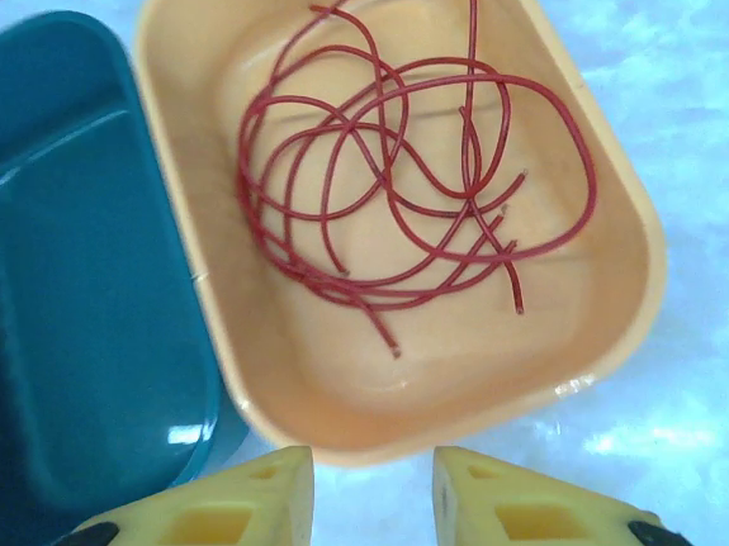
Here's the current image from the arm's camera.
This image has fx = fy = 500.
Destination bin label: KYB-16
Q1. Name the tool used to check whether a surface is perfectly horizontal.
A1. A spirit level

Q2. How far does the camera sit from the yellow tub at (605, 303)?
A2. Around 0.202 m

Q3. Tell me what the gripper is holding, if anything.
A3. The gripper isn't holding anything.

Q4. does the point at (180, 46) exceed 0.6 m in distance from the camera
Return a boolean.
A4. False

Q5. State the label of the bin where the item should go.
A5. KYB-16

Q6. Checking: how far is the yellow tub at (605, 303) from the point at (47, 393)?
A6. Around 0.290 m

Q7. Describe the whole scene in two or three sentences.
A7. A pale orange tub holding a tangle of thin red wires or cords sits on a light bluish-white surface. A dark teal tub, with nothing visible inside it, stands beside it on the left. Two yellow gripper fingers reach in from the bottom edge of the view.

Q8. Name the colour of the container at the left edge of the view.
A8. It is dark teal.

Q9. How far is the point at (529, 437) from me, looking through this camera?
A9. Around 0.221 m

